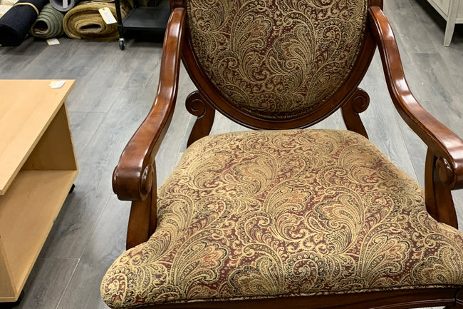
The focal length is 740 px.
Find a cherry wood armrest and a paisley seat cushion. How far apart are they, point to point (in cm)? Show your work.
Cherry wood armrest: at (154, 124), depth ≈ 145.2 cm
Paisley seat cushion: at (289, 224), depth ≈ 141.6 cm
Difference in the image plane ≈ 32.9 cm
Depth difference = 145.2 - 141.6 = 3.6 cm
Total distance = √(difference in the image plane² + depth difference²) = √(32.9² + 3.6²) = 33.1 cm
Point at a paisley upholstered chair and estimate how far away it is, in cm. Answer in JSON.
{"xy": [284, 172], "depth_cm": 157.3}
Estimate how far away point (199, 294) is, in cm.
134.3
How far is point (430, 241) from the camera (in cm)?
139.1
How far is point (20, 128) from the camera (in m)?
1.918
